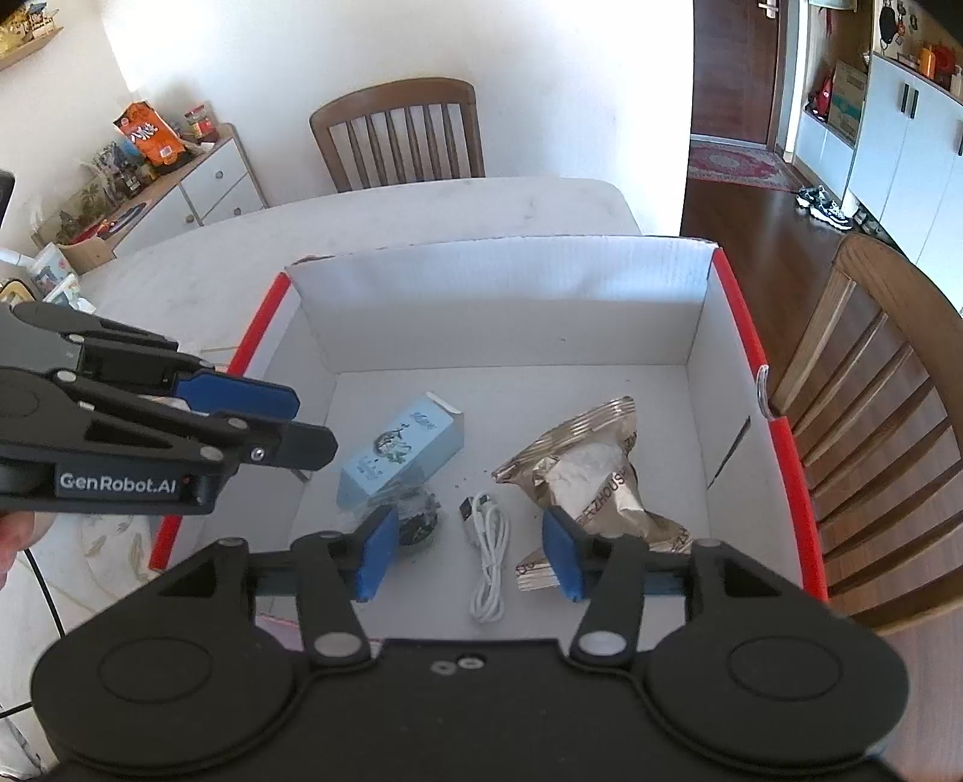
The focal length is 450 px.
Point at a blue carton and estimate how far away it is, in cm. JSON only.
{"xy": [426, 435], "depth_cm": 26.4}
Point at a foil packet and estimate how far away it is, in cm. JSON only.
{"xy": [576, 468], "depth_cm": 22.3}
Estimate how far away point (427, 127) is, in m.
0.994
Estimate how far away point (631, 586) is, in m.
0.072
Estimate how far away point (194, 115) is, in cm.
88.7
